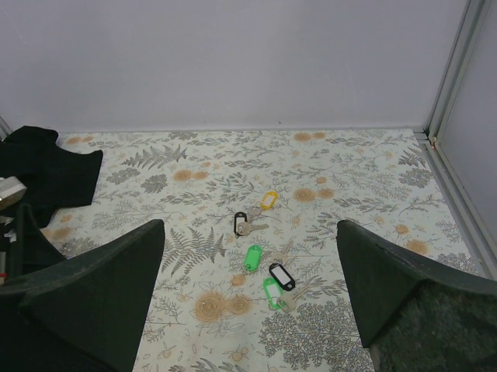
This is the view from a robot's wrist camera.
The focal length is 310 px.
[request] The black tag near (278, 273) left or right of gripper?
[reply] right
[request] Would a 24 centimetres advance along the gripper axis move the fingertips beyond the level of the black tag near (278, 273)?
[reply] Yes
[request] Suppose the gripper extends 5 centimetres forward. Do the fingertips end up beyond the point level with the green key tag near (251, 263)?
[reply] No
